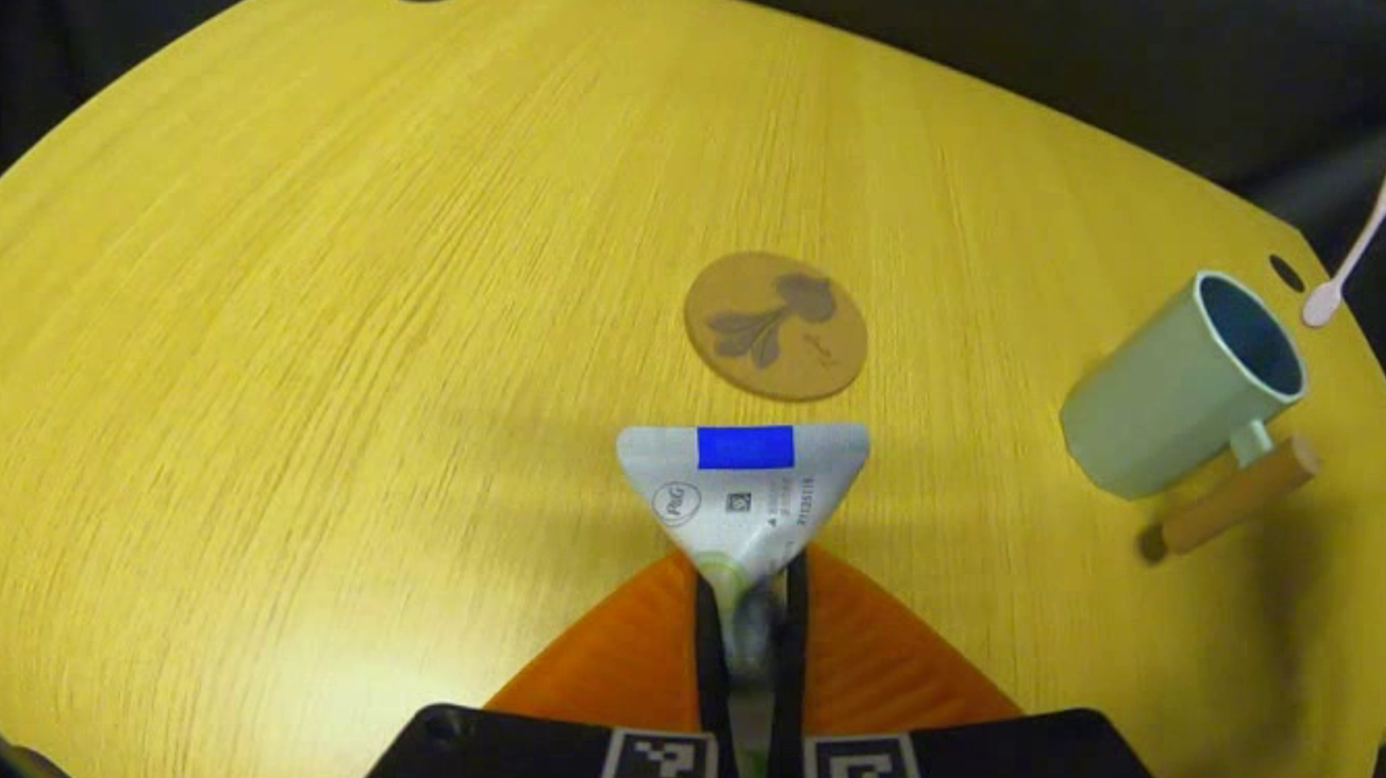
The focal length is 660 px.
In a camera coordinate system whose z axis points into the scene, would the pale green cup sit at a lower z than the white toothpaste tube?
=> No.
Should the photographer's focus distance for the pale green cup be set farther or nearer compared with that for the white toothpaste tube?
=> Farther.
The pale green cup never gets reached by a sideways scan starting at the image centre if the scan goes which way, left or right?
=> Left.
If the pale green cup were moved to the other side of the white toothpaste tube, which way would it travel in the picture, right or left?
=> Left.
